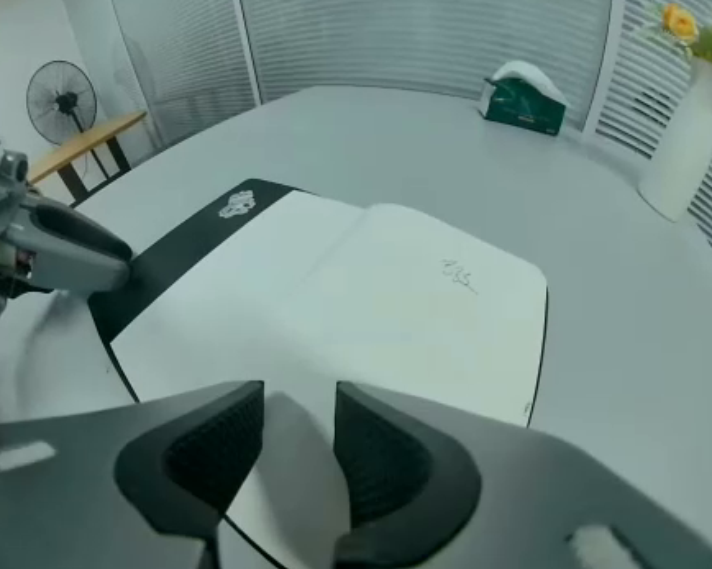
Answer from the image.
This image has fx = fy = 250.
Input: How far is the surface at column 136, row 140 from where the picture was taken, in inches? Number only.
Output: 53.0
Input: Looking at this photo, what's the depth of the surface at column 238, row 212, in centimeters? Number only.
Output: 20.9
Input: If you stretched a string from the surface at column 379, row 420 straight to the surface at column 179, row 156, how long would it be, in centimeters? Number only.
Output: 47.1
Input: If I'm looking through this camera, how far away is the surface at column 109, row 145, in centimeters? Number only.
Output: 82.2
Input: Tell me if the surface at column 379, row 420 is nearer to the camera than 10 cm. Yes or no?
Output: yes
